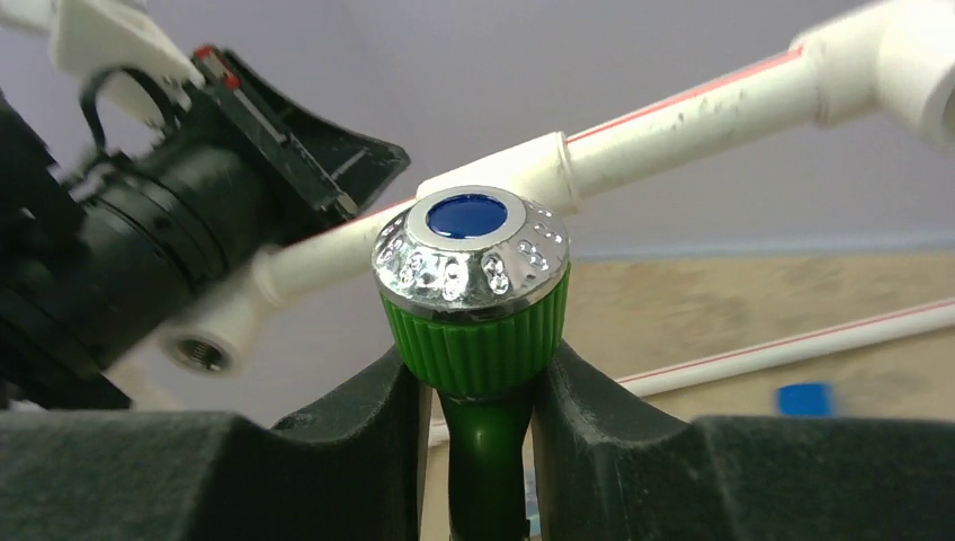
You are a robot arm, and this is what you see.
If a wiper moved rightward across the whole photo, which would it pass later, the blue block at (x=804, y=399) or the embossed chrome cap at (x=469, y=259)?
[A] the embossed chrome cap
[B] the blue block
[B] the blue block
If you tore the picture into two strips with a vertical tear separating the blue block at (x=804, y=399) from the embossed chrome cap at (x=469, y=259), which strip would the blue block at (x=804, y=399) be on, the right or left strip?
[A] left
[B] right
[B] right
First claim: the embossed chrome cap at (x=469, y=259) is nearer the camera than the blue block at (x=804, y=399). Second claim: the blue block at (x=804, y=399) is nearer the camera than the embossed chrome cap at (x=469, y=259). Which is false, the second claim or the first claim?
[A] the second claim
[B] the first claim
[A] the second claim
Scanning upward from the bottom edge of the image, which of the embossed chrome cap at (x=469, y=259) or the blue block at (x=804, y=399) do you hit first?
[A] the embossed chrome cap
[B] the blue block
[B] the blue block
